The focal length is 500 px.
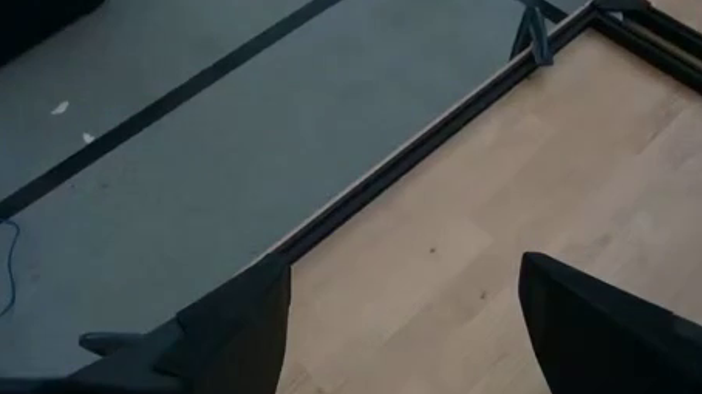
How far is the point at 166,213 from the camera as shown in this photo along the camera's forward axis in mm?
1410

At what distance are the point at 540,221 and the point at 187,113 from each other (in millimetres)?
1289

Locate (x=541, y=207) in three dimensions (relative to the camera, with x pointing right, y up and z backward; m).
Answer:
(0.217, -0.012, -0.562)

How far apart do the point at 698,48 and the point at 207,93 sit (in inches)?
52.95

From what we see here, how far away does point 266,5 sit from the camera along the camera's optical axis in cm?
181.7

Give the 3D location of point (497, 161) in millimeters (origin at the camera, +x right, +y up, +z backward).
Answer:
(175, 43, -595)

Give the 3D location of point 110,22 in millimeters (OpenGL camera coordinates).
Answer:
(-859, 625, -1795)

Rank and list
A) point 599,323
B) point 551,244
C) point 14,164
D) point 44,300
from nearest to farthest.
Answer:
point 599,323, point 551,244, point 44,300, point 14,164

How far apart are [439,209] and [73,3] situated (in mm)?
1736

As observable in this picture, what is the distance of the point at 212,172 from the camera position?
4.834 ft

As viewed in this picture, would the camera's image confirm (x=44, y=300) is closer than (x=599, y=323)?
No

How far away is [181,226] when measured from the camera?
1.39 metres

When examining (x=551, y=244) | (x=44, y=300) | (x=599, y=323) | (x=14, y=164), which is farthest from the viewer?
(x=14, y=164)

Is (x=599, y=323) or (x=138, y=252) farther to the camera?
(x=138, y=252)

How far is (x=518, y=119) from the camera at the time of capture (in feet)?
2.05

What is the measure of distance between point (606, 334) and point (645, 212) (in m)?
0.56

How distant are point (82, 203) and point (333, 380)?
1220 millimetres

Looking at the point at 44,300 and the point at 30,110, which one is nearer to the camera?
the point at 44,300

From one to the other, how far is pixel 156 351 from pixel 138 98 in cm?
172.1

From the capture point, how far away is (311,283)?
0.53 meters

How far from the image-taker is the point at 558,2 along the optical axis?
180.3 centimetres

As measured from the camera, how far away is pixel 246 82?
1635 millimetres

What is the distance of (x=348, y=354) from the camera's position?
49.2 cm
